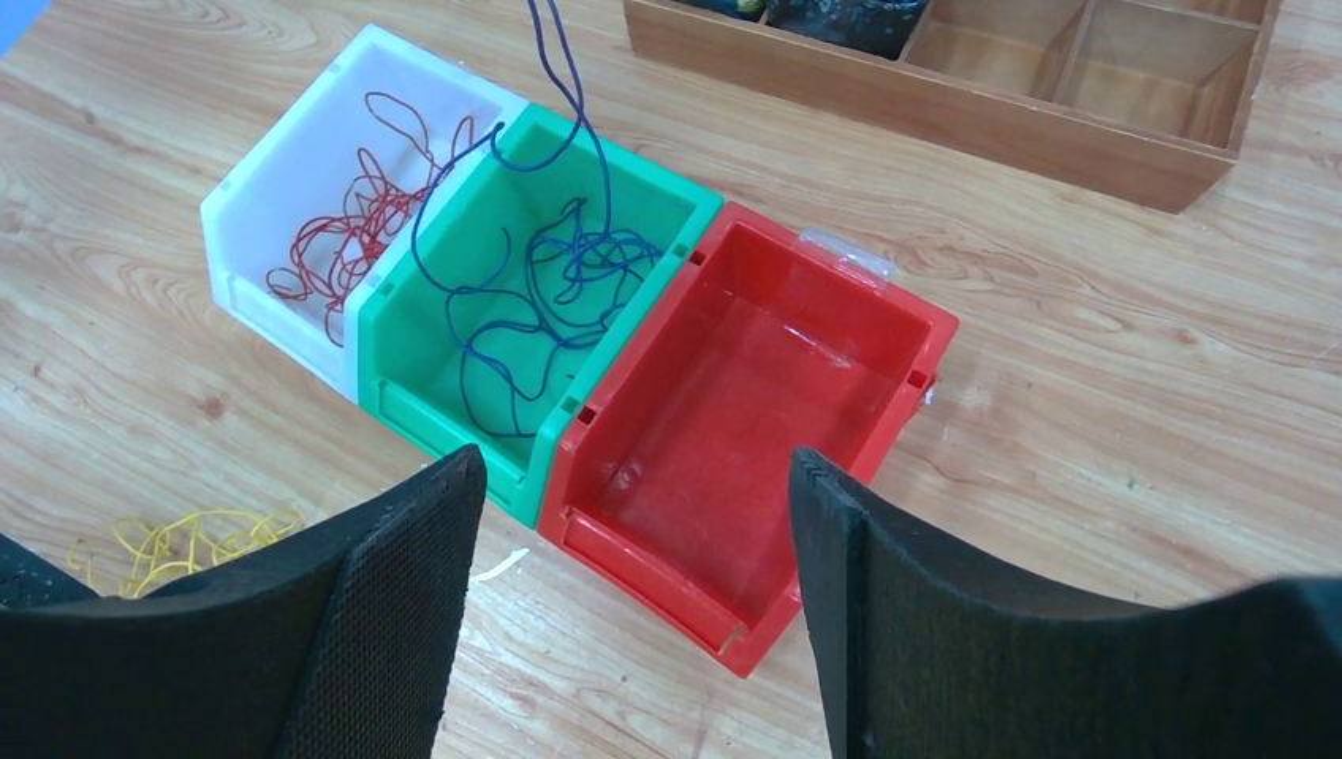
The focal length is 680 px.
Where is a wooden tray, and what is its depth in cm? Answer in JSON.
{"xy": [948, 127], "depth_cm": 39.5}
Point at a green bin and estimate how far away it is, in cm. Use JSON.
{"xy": [629, 162], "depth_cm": 33.7}
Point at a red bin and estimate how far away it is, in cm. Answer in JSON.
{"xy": [727, 410], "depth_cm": 37.0}
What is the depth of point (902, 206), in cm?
40.1
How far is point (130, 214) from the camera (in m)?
0.463
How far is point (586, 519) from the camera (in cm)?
31.5
